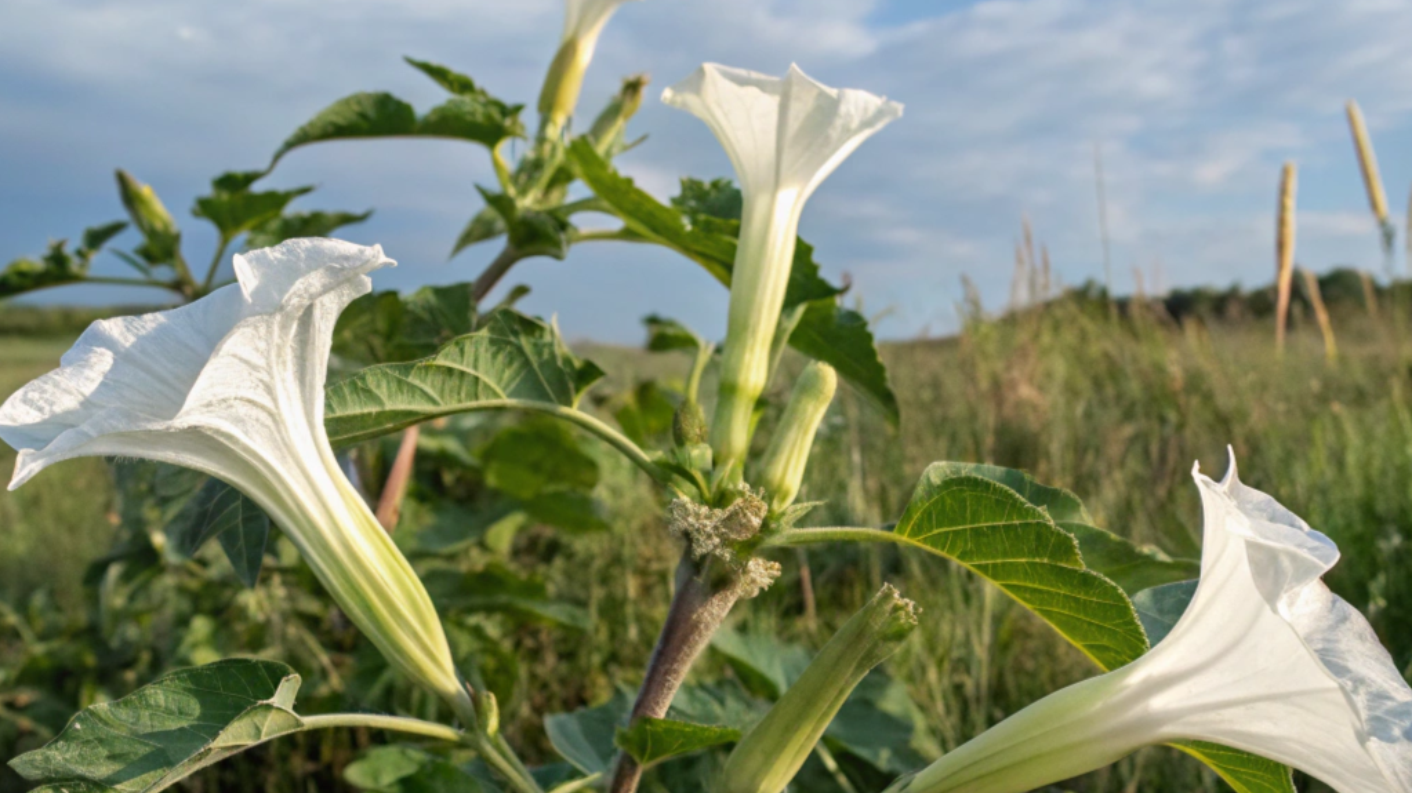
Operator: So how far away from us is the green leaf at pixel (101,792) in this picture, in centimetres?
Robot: Somewhere near 32.6 cm.
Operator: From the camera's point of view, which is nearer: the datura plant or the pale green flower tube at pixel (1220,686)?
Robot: The closer one is the pale green flower tube.
